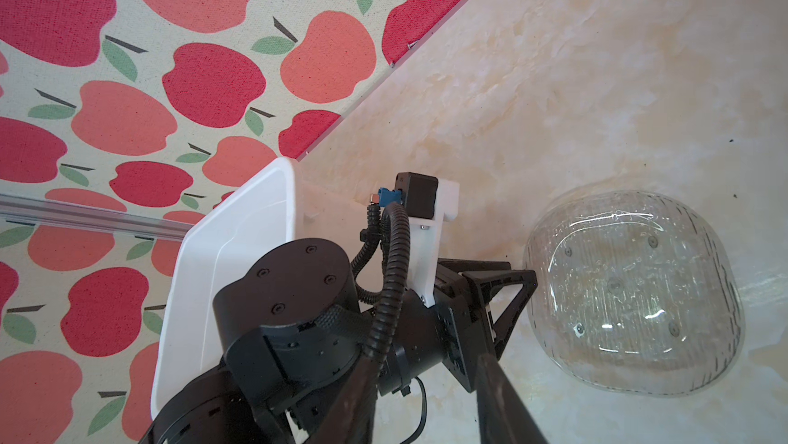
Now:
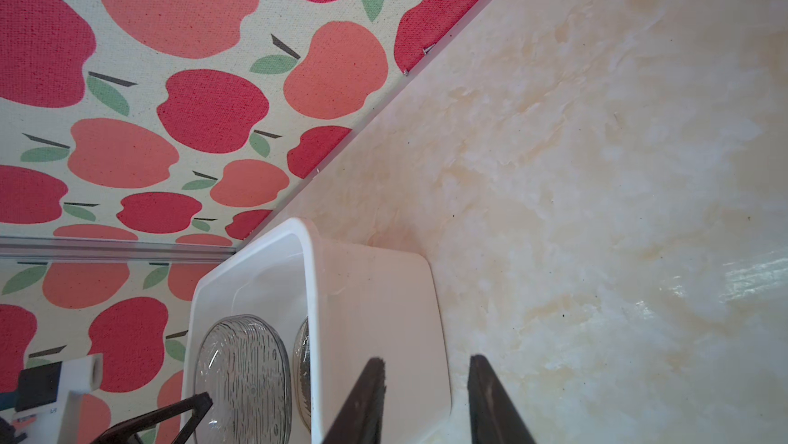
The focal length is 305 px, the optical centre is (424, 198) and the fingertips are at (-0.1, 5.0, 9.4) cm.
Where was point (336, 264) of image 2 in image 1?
[314, 198]
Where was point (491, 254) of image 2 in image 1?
[452, 211]
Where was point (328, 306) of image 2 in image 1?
[303, 224]
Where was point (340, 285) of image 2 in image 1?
[316, 211]
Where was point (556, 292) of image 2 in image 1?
[502, 238]
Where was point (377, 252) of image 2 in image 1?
[352, 203]
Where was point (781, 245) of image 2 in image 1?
[666, 184]
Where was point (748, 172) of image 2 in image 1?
[646, 130]
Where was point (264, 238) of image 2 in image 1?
[253, 179]
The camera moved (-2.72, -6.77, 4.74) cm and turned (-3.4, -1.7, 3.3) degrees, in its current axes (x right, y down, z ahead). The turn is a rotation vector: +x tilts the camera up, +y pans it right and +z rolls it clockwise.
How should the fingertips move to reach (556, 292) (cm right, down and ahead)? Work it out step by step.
In image 1: (502, 238)
Lens distortion: small
With the camera's turn undone = (502, 238) rotated by (3.4, 1.7, -3.3) degrees = (513, 215)
Shift in y = 215 - 292 = -77 px
Pixels from centre = 215 - 198 = 17 px
Depth = (focal length * move down - pixels from centre * move ahead) / shift = (305 * (-6.77) - 17 * 4.74) / (-77) = (-2064.85 - 80.58) / (-77) = -2145.43 / (-77) = 27.9 cm
Right of the camera ≈ 12.1 cm
Down from the camera ≈ 8.0 cm
From the fingertips = (right, down, depth) - fingertips = (12.1, 8.0, 27.9) - (-0.1, 5.0, 9.4) = (12.2, 3.0, 18.5) cm
Between the fingers? no
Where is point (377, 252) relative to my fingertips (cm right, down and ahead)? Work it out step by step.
In image 1: (352, 203)
Lens distortion: small
With the camera's turn undone = (352, 203) rotated by (3.4, 1.7, -3.3) degrees = (361, 189)
Shift in y = 189 - 252 = -63 px
Pixels from centre = 189 - 198 = -9 px
Depth = (focal length * move down - pixels from centre * move ahead) / shift = (305 * (-6.77) - (-9) * 4.74) / (-63) = (-2064.85 - (-42.66)) / (-63) = -2022.19 / (-63) = 32.1 cm
Right of the camera ≈ -4.9 cm
Down from the camera ≈ 5.3 cm
From the fingertips = (right, down, depth) - fingertips = (-4.9, 5.3, 32.1) - (-0.1, 5.0, 9.4) = (-4.8, 0.3, 22.7) cm
Between the fingers? no
